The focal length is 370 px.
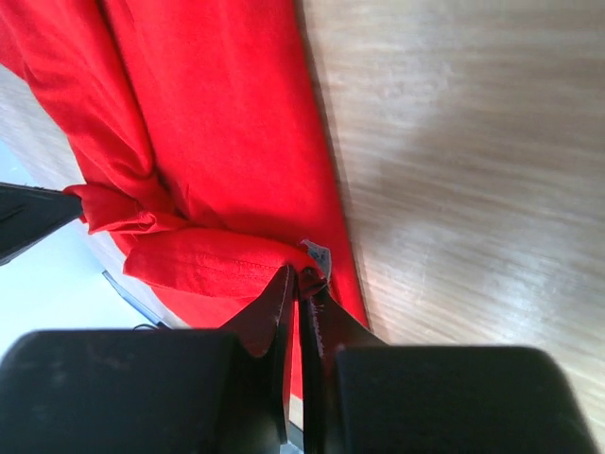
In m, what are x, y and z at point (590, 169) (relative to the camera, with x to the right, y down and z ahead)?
(0.060, -0.012, 0.077)

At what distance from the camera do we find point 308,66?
105 millimetres

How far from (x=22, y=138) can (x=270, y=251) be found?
43.2 centimetres

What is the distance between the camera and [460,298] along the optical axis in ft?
0.419

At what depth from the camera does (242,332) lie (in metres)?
0.079

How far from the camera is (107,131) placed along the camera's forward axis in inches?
7.91

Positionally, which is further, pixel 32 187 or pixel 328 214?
pixel 32 187

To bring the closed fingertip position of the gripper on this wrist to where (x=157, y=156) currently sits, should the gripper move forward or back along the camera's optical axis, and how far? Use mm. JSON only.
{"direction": "forward", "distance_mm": 46}

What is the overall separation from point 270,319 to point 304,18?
3.05 inches

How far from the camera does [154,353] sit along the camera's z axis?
3.3 centimetres

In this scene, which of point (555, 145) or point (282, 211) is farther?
point (282, 211)

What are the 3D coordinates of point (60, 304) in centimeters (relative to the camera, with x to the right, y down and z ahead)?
(-50.4, 16.1, 76.1)

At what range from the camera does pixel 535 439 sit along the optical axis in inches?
1.14

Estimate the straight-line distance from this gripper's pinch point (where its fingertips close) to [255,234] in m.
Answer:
0.032

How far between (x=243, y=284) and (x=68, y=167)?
1.012 ft

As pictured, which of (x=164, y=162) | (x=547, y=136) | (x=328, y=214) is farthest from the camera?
(x=164, y=162)

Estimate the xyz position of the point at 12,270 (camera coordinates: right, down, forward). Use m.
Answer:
(-0.530, 0.081, 0.666)

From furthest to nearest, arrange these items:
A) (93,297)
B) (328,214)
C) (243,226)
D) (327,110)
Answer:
(93,297)
(243,226)
(328,214)
(327,110)

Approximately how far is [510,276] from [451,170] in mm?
38

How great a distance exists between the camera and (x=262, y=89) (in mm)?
115

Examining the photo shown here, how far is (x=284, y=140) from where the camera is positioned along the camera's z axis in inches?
4.85

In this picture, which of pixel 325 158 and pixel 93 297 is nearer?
pixel 325 158

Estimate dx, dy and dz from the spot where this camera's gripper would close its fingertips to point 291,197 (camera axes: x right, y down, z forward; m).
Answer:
(-0.002, -0.029, -0.010)

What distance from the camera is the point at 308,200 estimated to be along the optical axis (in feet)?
0.441

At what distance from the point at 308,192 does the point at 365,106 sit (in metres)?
0.039

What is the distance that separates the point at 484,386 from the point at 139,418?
29 mm

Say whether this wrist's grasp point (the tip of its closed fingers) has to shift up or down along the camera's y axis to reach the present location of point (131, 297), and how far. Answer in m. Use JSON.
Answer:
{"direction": "down", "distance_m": 0.125}
